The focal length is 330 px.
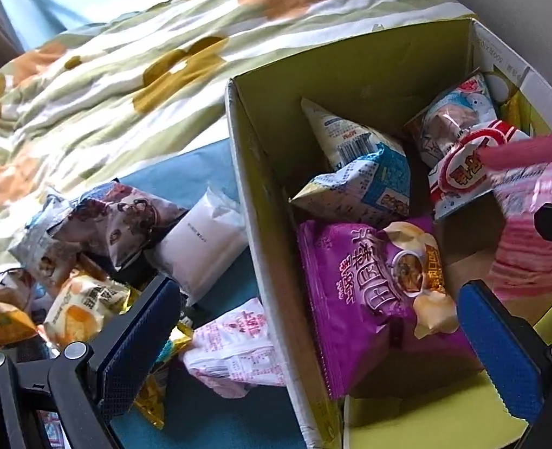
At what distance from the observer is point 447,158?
0.871 ft

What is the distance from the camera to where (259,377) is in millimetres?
237

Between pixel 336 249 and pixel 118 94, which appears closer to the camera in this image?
pixel 336 249

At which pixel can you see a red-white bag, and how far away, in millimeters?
[470,167], 249 millimeters

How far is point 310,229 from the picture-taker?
261 mm

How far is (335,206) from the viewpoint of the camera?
0.888 feet

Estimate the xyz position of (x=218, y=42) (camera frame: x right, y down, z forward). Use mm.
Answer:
(-173, -490, 809)

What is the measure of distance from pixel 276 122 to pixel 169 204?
15.2 cm

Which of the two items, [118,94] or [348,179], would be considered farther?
[118,94]

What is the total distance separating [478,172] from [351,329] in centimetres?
17.3

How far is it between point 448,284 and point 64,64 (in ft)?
4.125

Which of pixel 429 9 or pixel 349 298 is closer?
pixel 349 298

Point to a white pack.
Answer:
(202, 240)

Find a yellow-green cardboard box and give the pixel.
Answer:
[261, 202]

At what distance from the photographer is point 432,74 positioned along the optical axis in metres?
0.301

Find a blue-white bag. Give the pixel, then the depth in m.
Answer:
[364,175], 0.260 m

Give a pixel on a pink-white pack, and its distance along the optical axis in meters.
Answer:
[240, 343], 0.265 meters

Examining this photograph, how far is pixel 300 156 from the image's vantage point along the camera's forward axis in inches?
13.24

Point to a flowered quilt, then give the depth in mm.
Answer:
(104, 72), 847 mm

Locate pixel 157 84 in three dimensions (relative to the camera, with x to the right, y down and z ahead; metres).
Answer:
(-0.321, -0.355, 0.786)

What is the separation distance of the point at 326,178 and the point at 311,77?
3.93 inches

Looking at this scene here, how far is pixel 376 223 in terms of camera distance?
28.1cm

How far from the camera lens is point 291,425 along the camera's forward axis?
26.0 cm
